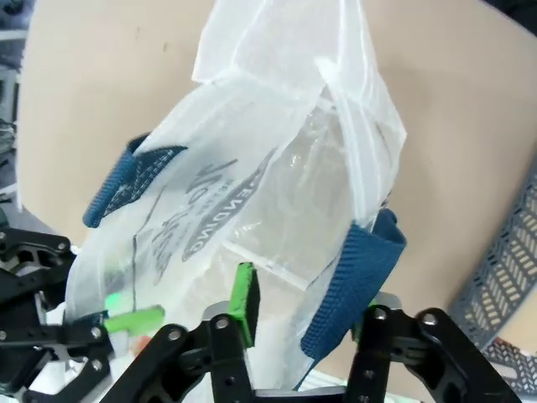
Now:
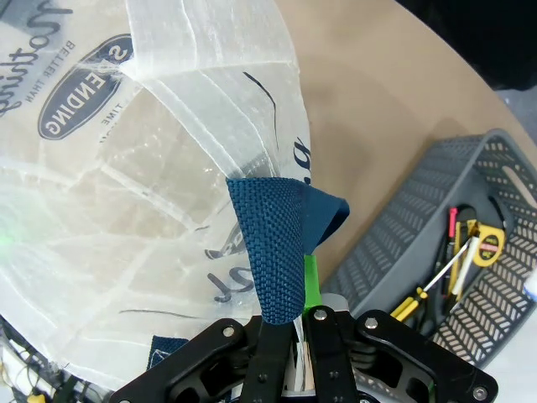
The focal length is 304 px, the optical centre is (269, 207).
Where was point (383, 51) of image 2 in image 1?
[478, 64]
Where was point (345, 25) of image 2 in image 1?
[434, 42]
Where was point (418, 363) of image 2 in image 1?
on the gripper
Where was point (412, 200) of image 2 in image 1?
[526, 229]
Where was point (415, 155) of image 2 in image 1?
[521, 169]
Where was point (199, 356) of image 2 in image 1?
on the gripper
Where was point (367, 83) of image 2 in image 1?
[469, 104]
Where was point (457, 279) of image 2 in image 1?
out of view
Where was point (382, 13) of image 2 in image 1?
[466, 18]
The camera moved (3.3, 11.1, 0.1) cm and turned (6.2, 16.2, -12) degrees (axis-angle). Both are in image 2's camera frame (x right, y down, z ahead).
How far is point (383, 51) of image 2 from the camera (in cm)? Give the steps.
Match in image 1: (478, 64)
Lens distortion: too large to triangulate
Depth ≈ 33.2 cm
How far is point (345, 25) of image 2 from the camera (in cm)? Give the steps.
Match in image 1: (434, 42)
Lens distortion: too large to triangulate
Depth ≈ 32.6 cm
